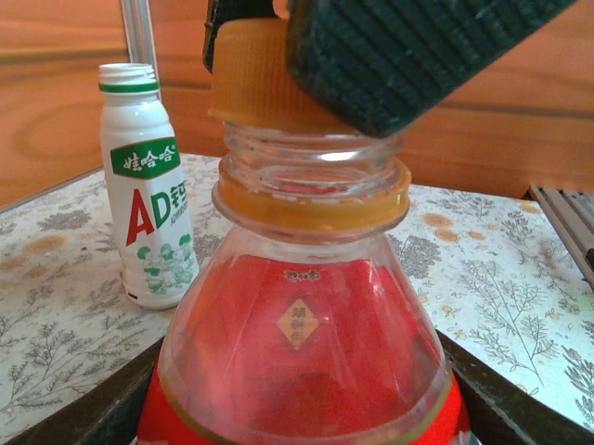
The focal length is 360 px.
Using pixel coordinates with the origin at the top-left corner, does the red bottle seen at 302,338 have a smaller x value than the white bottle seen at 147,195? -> No
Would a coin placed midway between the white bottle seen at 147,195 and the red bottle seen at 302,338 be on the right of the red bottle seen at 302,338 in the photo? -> No
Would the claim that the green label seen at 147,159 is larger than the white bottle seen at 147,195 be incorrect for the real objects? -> Yes
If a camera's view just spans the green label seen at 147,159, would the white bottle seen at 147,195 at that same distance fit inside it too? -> No
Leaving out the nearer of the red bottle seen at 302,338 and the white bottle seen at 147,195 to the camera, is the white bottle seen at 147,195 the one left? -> Yes
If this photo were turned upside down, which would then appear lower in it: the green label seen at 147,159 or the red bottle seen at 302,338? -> The green label
